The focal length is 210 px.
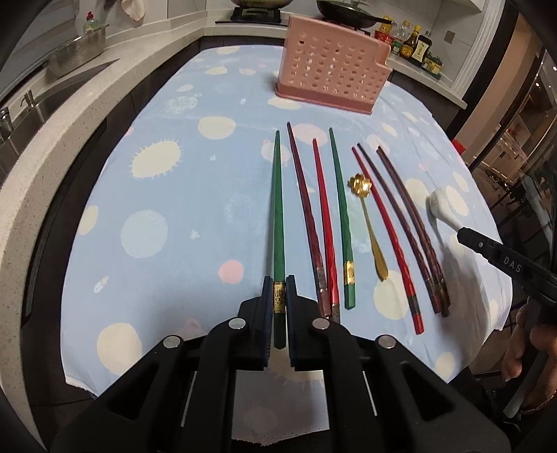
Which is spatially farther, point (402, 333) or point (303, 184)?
point (303, 184)

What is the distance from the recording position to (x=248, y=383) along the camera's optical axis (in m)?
0.119

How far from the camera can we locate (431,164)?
300mm

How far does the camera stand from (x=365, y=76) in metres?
0.271

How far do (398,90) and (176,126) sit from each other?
2.054 ft

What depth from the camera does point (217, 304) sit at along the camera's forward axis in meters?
0.145

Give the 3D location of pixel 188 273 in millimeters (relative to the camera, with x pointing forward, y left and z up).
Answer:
(153, 70, -37)

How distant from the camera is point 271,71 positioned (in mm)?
368

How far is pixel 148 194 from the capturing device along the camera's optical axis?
0.182m

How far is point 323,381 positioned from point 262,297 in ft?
0.302

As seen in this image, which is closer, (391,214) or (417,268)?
(417,268)

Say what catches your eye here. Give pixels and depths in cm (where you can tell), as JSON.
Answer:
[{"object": "pink holder", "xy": [331, 70], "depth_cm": 26.2}, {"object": "sink", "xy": [52, 97]}, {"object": "dark red chopstick", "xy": [306, 216], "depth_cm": 19.6}, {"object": "green chopstick", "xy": [277, 208], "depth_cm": 19.1}, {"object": "gold spoon", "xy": [368, 223], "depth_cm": 20.6}]

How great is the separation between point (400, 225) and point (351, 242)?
0.074m

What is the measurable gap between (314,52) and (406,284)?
32.8 cm

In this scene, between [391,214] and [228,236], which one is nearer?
[228,236]

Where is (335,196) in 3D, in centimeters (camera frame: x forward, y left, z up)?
(21.6, -5.9, 3.1)

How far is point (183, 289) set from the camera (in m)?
0.146

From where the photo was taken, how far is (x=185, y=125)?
23.9 centimetres
